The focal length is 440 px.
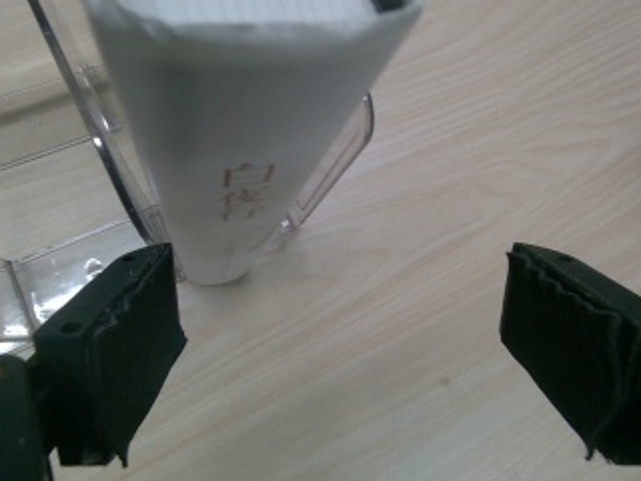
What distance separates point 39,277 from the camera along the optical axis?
228mm

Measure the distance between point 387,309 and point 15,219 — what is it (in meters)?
0.22

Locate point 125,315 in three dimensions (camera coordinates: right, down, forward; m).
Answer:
(-0.033, 0.013, 0.072)

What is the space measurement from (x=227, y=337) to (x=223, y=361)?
0.045ft

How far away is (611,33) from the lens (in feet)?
1.17

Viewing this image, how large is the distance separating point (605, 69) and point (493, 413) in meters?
0.28

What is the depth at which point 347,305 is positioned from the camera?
0.27 metres

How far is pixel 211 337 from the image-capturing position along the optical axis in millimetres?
247

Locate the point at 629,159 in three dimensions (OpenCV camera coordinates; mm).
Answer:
(233, -61, 337)

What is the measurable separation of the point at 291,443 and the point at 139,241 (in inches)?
5.70

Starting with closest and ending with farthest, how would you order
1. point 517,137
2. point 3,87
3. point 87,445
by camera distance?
point 87,445, point 3,87, point 517,137

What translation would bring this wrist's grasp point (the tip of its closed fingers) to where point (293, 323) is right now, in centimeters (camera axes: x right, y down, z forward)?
(-2.0, 4.2, 14.5)

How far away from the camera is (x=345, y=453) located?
0.25 metres

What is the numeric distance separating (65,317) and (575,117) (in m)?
0.37

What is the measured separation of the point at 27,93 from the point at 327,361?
23.7 cm

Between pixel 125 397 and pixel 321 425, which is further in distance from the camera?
pixel 321 425

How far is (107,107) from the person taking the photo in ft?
0.83

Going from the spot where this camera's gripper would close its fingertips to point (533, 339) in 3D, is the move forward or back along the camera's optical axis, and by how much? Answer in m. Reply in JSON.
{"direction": "back", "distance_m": 0.024}

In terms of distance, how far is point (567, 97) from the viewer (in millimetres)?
335

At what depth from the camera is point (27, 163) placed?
237 millimetres

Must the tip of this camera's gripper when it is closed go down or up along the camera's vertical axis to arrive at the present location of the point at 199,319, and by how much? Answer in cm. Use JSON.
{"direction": "down", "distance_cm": 3.8}

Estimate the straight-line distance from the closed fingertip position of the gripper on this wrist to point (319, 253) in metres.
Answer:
0.16

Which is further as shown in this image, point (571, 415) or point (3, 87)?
point (3, 87)

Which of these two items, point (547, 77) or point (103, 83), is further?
point (547, 77)

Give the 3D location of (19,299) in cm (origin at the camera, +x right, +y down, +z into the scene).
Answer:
(-16.2, 3.2, 22.4)

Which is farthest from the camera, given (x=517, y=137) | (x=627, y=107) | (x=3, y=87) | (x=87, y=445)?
(x=627, y=107)

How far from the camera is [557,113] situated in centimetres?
33.0
